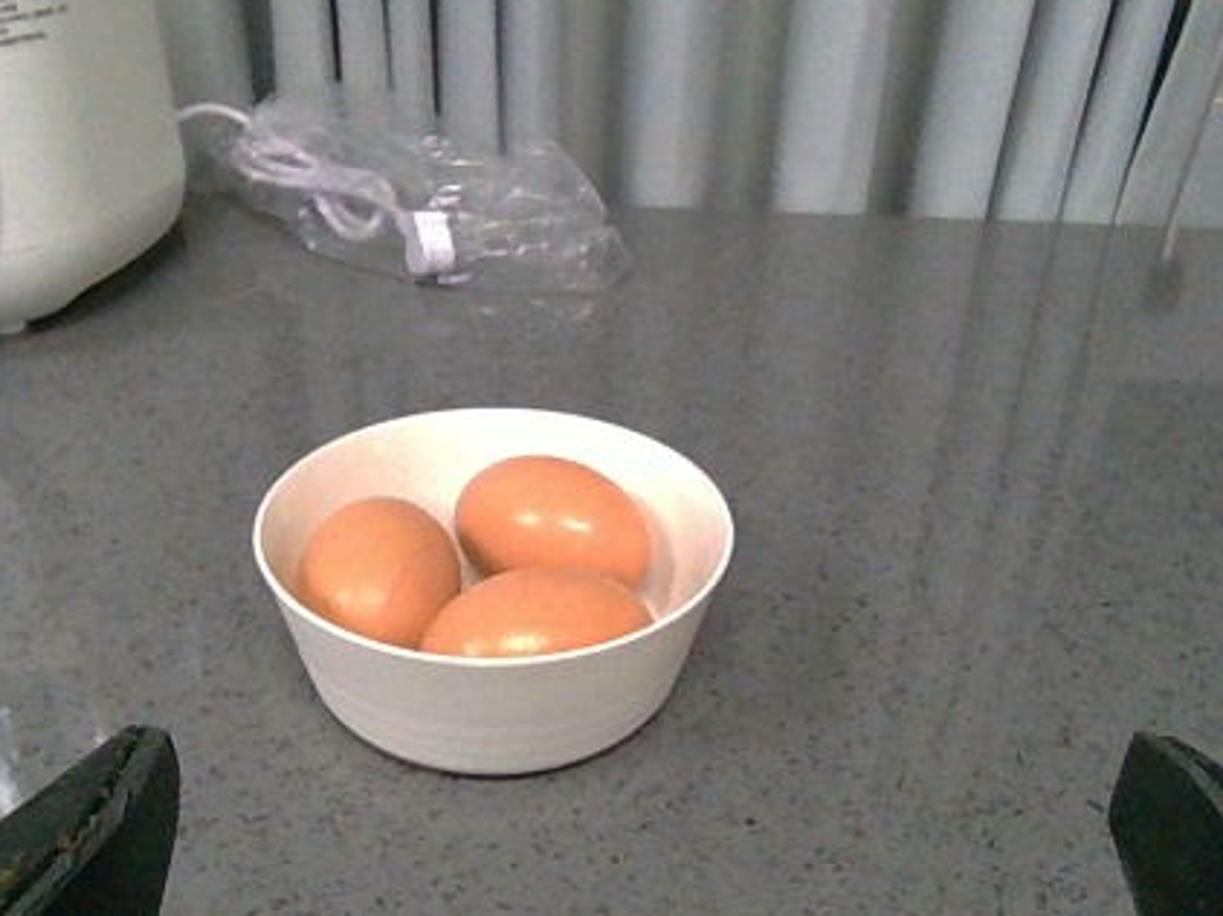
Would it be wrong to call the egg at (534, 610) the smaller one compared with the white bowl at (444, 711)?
No
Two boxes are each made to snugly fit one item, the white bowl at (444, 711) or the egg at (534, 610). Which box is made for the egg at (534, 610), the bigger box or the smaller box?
The smaller box
